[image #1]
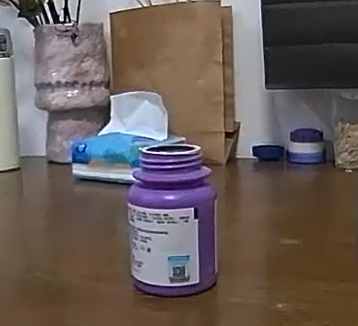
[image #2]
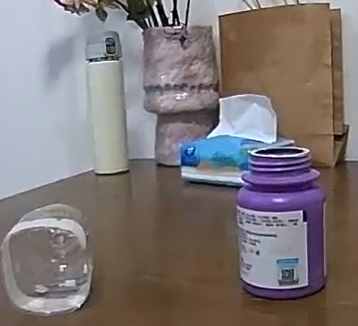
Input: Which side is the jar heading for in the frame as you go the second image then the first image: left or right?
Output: left
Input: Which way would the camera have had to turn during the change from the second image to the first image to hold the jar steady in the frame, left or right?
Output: left
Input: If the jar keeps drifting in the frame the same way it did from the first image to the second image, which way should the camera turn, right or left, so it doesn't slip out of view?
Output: right
